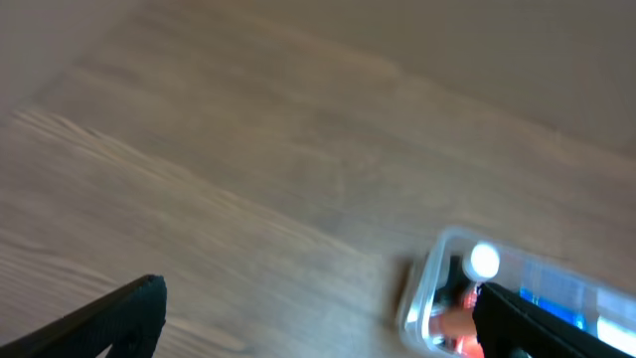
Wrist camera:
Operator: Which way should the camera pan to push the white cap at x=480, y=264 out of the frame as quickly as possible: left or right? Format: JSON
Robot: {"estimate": "left"}
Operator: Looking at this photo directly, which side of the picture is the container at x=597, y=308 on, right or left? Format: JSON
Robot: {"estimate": "right"}
